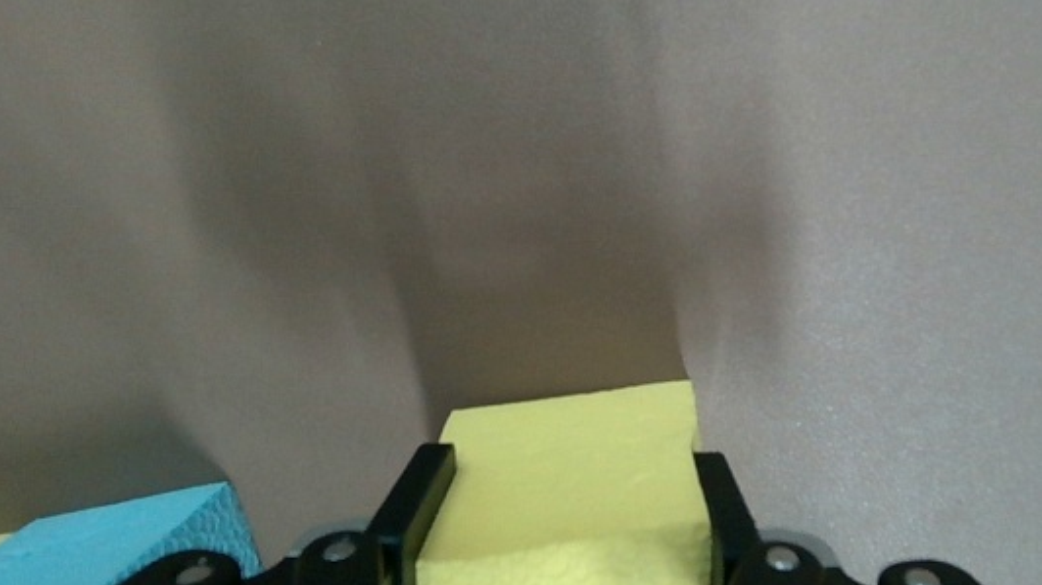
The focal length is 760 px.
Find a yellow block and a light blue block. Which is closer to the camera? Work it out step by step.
Yellow block: at (565, 564), depth ≈ 12.2 cm
Light blue block: at (69, 558), depth ≈ 17.8 cm
Compare the depths: 12.2 < 17.8
Closer to the camera: yellow block
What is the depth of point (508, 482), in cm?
14.4
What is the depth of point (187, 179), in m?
0.186
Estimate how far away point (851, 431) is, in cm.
18.3
